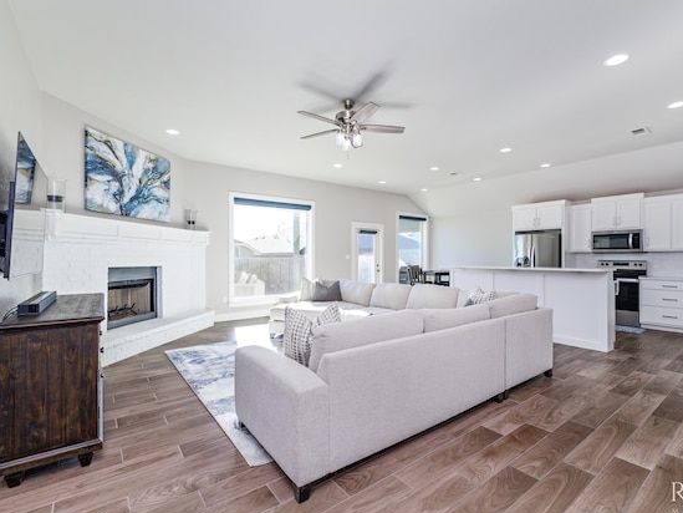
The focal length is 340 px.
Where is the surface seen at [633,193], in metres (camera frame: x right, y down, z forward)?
(5.09, -1.10, 5.76)

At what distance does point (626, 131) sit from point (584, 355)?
9.42 feet

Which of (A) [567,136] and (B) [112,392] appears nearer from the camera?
(B) [112,392]

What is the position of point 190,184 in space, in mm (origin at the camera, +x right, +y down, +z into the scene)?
(-2441, -1169, 5715)

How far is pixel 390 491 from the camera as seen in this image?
67.8 inches

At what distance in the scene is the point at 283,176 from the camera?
674cm

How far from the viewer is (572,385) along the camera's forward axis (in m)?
3.04

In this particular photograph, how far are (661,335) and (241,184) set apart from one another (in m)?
7.06

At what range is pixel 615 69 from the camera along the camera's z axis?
280 cm

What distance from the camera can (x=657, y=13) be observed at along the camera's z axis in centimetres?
212

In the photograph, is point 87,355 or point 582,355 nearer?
point 87,355

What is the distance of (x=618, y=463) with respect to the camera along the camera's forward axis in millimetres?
1876

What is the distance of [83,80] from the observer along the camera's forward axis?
318 centimetres

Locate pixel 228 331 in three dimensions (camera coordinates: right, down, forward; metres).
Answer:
(-1.69, 1.13, 5.24)

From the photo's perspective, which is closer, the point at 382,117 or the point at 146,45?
the point at 146,45

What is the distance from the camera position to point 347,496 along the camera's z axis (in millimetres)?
1697

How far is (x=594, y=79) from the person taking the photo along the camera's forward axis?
2.96 meters

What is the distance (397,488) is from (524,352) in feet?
5.99

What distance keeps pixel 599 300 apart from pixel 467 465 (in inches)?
130

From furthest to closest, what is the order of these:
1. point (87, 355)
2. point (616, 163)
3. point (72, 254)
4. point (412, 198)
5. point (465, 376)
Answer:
1. point (412, 198)
2. point (616, 163)
3. point (72, 254)
4. point (465, 376)
5. point (87, 355)

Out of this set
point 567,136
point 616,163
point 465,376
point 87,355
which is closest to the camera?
point 87,355

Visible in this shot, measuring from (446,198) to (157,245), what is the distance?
6306 mm

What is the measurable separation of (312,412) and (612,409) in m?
2.41
